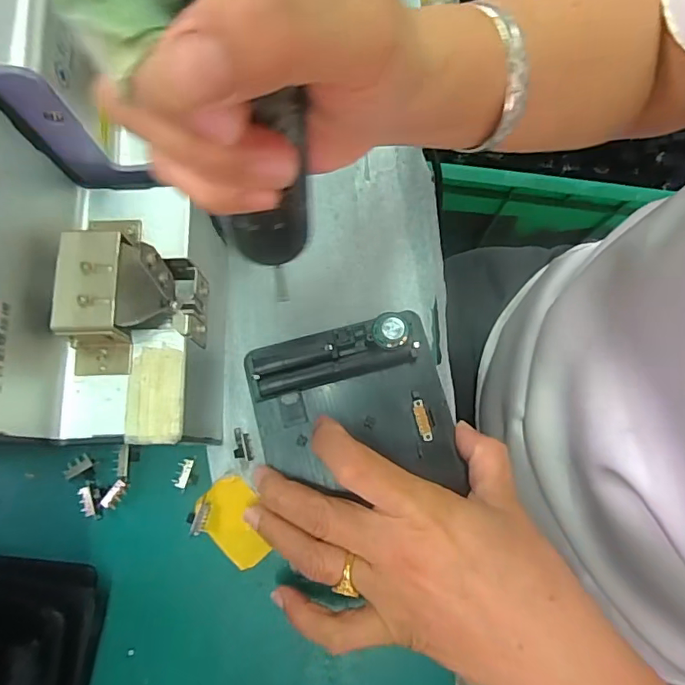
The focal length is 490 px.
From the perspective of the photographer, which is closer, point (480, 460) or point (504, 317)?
point (480, 460)

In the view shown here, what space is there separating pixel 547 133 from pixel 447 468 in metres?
0.196

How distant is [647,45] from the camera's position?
0.254 m

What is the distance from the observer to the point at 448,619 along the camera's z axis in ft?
0.695

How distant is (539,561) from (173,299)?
0.204 m

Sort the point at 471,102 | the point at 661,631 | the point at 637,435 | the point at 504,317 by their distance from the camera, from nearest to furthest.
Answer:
the point at 471,102 < the point at 637,435 < the point at 661,631 < the point at 504,317

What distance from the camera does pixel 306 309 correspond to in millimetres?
308

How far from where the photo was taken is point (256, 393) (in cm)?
28.3

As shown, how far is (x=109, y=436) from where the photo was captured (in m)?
0.214

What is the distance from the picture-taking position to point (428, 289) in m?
0.313

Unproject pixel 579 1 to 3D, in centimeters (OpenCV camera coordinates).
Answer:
(10.9, -15.7, 22.7)

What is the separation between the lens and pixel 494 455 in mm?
265

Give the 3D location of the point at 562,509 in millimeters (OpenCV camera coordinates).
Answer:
(144, 110, 324)

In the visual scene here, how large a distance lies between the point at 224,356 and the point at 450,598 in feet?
0.578

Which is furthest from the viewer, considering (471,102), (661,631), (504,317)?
(504,317)

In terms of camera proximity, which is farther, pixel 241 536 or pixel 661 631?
pixel 661 631

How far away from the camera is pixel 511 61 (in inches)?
8.20

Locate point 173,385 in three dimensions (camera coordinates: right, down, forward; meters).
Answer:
(-0.075, 0.019, 0.218)

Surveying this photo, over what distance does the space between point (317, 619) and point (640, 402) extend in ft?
0.633

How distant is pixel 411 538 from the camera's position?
0.221 m

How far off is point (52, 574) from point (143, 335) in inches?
5.63

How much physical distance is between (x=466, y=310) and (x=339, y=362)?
0.645ft

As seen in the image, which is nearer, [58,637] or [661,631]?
[58,637]
